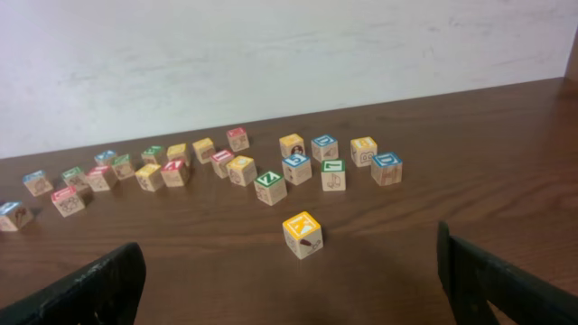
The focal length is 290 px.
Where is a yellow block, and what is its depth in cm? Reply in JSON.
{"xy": [302, 225], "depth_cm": 30.2}
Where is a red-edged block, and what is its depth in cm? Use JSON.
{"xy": [67, 199], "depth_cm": 42.0}
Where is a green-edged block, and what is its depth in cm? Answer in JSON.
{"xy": [269, 177], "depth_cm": 38.2}
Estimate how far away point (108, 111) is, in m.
0.609
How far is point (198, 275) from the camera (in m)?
0.305
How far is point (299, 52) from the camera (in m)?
0.558
